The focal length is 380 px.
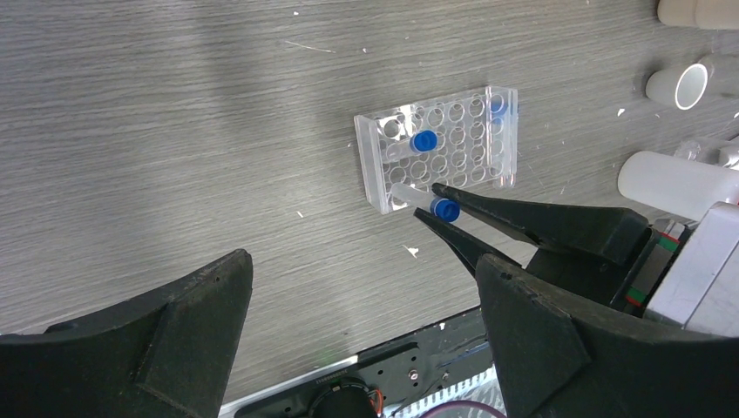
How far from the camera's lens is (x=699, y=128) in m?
0.47

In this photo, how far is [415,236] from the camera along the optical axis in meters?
0.36

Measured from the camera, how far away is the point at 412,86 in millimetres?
309

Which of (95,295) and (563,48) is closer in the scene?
(95,295)

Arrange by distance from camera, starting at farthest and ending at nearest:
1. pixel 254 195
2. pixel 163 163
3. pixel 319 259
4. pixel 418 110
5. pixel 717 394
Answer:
pixel 319 259, pixel 418 110, pixel 254 195, pixel 163 163, pixel 717 394

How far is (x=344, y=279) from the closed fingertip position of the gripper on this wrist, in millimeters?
208

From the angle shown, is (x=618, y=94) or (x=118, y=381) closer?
(x=118, y=381)

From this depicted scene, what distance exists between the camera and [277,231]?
30.9cm

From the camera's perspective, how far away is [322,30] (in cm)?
26.7

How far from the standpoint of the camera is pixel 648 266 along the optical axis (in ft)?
0.48

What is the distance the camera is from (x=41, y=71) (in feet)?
0.71

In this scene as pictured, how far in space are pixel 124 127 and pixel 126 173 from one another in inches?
1.23

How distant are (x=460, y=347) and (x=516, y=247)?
13.7 centimetres

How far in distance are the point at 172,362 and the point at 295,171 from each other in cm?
22.0

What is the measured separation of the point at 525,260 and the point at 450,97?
22.4cm

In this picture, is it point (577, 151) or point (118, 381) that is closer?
point (118, 381)

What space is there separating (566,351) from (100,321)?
0.10m

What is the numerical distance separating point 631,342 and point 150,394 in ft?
0.31

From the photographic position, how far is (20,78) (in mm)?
216

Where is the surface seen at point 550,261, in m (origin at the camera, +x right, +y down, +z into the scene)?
(0.096, 0.026, 0.198)

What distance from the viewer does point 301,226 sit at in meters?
0.32

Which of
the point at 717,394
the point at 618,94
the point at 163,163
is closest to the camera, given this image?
the point at 717,394

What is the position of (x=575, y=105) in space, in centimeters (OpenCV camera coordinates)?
(21.2, -10.8, 38.3)

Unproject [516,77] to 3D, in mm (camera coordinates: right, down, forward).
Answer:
(135, -123, 344)

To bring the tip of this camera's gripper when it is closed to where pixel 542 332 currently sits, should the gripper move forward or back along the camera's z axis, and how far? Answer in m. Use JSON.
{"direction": "back", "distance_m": 0.057}

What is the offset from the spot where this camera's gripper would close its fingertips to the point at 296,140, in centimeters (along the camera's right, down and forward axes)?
(-5.3, -7.2, 13.9)

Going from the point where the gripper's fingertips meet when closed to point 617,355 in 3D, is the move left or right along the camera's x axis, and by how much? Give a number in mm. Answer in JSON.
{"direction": "right", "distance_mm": 45}
